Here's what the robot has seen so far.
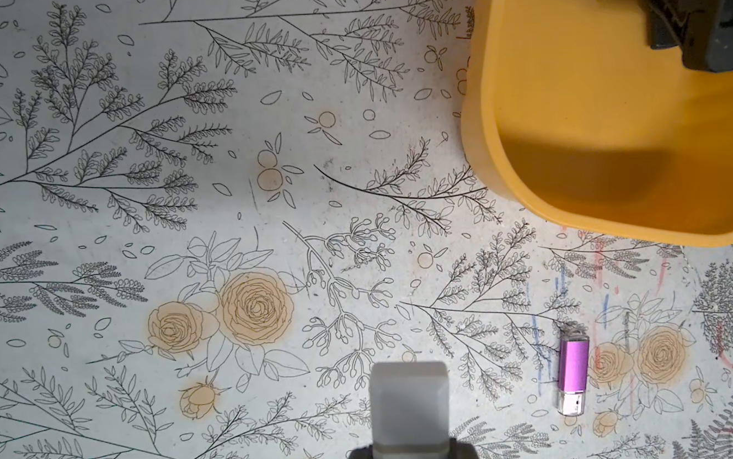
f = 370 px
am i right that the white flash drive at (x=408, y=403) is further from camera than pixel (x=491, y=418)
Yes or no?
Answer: No.
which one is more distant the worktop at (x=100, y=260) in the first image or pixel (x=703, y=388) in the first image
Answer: Farther: pixel (x=703, y=388) in the first image
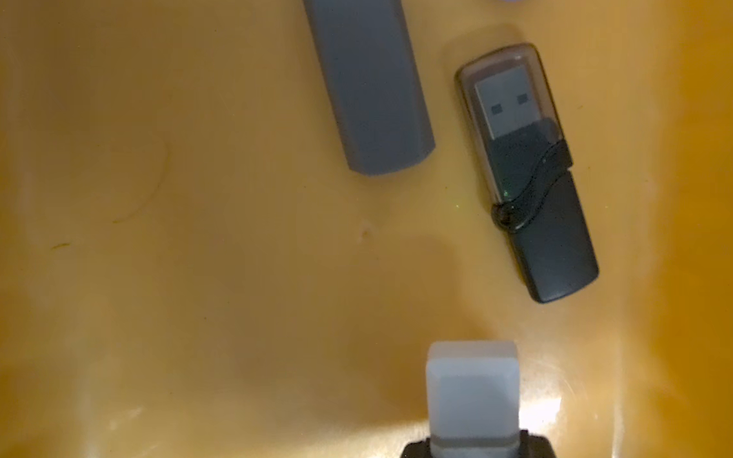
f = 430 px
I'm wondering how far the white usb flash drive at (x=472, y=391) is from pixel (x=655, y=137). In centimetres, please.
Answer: Approximately 7.0 centimetres.
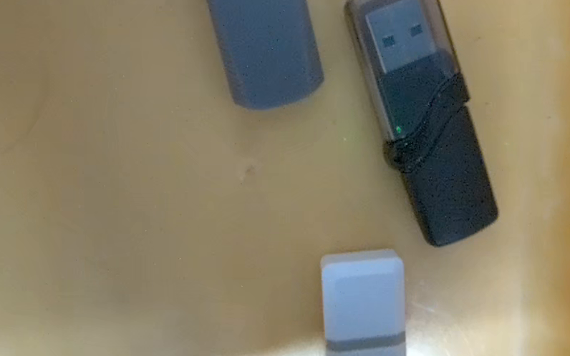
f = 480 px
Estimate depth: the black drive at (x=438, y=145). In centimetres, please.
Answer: It's 9.8 centimetres away.
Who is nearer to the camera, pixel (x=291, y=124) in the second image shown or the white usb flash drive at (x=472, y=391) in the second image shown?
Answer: That would be the white usb flash drive at (x=472, y=391) in the second image shown.
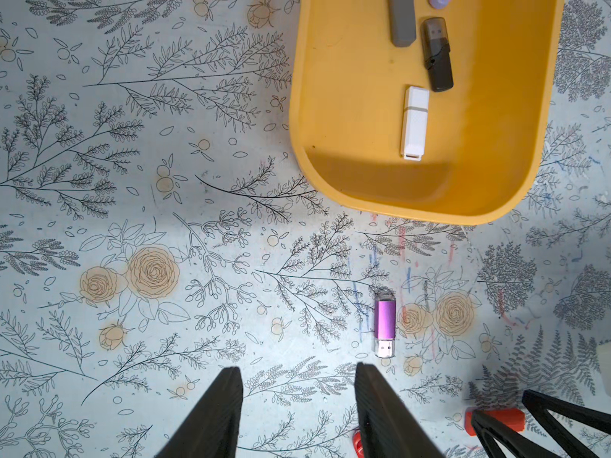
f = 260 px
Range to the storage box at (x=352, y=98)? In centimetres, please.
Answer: Looks like 21.3 centimetres.
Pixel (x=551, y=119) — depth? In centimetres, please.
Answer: Approximately 24.6 centimetres.
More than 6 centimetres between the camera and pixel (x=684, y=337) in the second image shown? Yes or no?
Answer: Yes.
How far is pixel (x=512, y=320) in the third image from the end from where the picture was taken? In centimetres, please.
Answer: That's 10.3 centimetres.
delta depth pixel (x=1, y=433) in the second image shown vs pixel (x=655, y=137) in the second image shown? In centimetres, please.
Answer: 2.0 centimetres.
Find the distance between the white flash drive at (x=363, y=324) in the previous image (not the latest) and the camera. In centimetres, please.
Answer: Approximately 11.0 centimetres.
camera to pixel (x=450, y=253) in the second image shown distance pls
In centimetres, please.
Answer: 10.2 centimetres or so.
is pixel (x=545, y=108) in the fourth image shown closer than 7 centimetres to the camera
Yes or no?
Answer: No.
